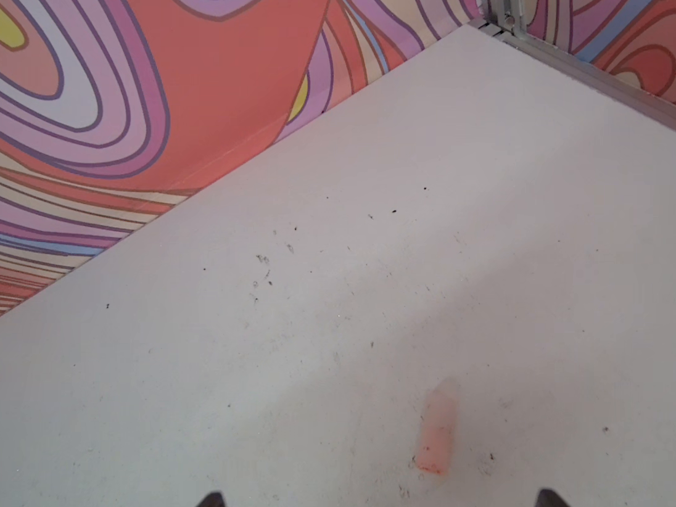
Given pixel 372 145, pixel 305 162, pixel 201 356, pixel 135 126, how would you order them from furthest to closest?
pixel 135 126 > pixel 305 162 > pixel 372 145 > pixel 201 356

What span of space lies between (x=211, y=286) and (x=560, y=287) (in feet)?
0.92

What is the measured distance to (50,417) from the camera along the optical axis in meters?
0.36

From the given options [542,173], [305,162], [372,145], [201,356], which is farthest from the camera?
[305,162]

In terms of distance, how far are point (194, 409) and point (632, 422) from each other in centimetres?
27.1

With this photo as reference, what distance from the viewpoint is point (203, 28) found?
43.6cm

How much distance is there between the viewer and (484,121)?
0.36 metres

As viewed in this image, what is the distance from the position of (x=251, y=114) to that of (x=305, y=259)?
0.22 metres

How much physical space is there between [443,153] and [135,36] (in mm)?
312

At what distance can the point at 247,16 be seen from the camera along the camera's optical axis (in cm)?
44.1

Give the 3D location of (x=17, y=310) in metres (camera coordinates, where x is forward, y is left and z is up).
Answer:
(0.490, 0.352, -0.061)

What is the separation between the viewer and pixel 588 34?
0.40 m

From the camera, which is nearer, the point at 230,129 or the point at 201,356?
the point at 201,356

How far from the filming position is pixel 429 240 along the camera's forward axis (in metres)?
0.30

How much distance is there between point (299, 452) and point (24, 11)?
1.385 ft

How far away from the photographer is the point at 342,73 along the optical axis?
0.50 meters

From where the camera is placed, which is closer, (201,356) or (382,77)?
(201,356)

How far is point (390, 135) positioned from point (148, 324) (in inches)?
10.76

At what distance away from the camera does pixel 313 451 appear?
0.24 meters

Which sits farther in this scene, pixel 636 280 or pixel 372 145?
pixel 372 145

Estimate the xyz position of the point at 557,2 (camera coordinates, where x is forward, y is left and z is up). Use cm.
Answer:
(42.0, -22.6, 24.0)

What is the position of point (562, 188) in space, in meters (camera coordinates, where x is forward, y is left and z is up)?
(0.280, -0.158, 0.042)

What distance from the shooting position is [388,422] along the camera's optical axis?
234 millimetres
